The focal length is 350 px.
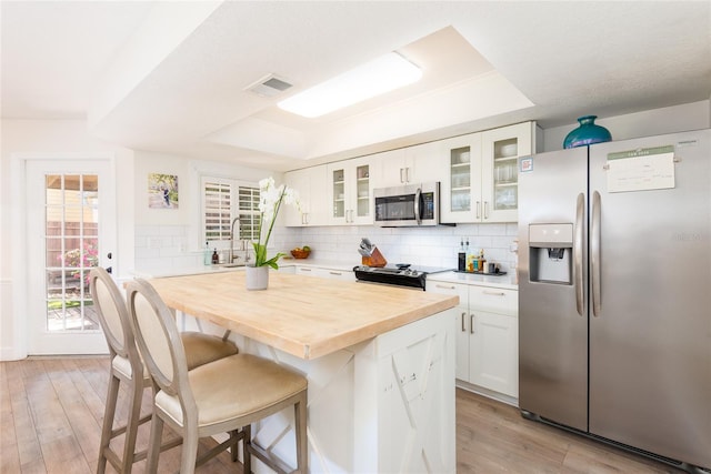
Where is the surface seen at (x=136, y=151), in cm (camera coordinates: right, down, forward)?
(-226, -88, 357)

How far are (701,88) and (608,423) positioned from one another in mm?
2119

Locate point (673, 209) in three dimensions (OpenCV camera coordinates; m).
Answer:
(1.69, -0.15, 1.85)

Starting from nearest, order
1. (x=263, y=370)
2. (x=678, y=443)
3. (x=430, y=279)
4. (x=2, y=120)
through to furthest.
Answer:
1. (x=263, y=370)
2. (x=678, y=443)
3. (x=430, y=279)
4. (x=2, y=120)

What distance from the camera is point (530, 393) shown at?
2340 mm

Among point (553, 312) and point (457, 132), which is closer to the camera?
point (553, 312)

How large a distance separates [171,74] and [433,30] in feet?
4.72

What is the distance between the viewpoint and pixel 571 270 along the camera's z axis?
221 centimetres

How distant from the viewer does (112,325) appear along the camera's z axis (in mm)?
1627

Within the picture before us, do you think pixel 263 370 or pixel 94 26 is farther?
pixel 94 26

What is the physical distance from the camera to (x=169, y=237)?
378 cm

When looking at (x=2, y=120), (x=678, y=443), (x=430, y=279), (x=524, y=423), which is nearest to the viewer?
(x=678, y=443)

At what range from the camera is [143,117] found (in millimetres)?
2594

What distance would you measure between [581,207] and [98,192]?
4.42 m

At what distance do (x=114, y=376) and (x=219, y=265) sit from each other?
87.3 inches

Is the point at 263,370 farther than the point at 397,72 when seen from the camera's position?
No

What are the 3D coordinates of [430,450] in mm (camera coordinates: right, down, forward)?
(323, 918, 1493)

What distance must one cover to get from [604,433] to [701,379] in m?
0.59

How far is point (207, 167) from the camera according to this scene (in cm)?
406

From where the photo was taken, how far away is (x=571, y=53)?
1750 mm

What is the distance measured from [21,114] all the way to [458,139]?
13.7 ft

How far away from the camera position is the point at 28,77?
2604 millimetres

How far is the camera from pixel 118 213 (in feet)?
11.8
